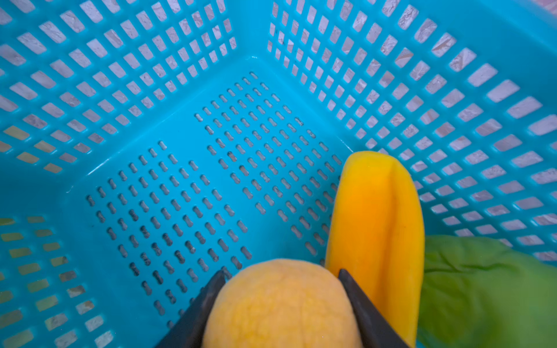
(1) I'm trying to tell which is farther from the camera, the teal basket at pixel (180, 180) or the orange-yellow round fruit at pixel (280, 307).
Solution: teal basket
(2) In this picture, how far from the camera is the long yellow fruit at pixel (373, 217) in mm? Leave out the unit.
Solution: 106
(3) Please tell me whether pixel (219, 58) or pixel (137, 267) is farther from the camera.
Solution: pixel (219, 58)
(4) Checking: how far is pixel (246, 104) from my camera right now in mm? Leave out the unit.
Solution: 175
